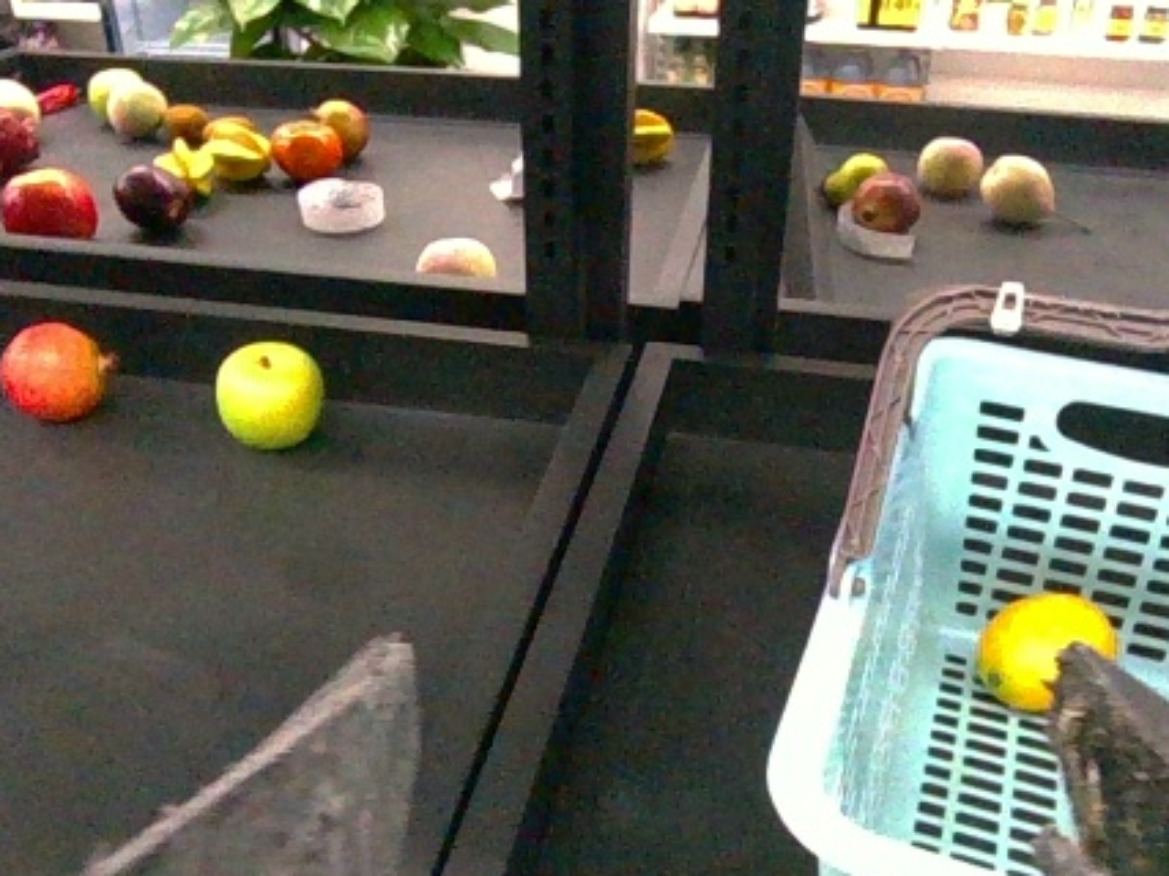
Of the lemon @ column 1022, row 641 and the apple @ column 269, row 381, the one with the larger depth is the apple.
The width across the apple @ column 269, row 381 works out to 8.2 cm.
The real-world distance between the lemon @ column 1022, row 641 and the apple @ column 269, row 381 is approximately 58.3 cm.
